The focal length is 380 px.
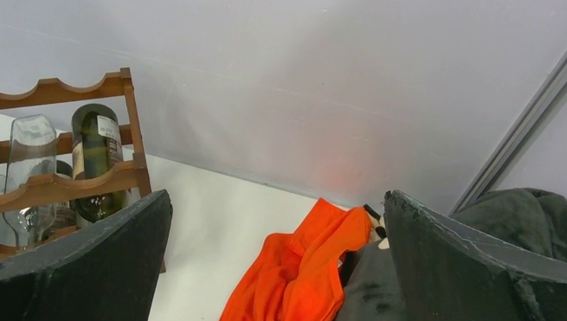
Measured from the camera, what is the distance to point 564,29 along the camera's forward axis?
1.665 feet

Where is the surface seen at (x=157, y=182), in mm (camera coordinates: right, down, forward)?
(-266, 47, 790)

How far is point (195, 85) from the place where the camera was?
709 millimetres

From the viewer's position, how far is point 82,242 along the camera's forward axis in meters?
0.09

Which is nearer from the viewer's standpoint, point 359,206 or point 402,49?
point 402,49

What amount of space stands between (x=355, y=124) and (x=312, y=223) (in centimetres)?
21.8

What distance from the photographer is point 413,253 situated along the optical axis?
11.8cm

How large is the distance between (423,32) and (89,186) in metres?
0.51

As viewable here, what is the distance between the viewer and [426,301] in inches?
4.23

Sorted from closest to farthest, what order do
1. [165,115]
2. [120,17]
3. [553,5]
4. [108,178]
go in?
[108,178], [553,5], [120,17], [165,115]

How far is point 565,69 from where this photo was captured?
0.53 metres

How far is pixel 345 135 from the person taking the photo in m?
0.71

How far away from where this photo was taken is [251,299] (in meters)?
0.62

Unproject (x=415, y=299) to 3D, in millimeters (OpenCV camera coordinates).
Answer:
(41, 43, 116)

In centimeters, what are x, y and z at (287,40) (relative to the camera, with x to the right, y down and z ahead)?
(0.7, -19.7, 60.8)

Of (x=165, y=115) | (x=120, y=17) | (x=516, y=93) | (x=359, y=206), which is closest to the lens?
(x=516, y=93)

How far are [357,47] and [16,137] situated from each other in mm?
565

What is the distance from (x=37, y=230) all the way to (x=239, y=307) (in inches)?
12.47

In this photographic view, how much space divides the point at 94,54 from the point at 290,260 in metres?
0.54

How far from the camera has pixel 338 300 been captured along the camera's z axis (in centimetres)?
51.9

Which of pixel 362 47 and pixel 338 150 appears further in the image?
pixel 338 150

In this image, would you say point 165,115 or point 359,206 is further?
point 359,206

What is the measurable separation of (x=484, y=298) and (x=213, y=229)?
0.68m
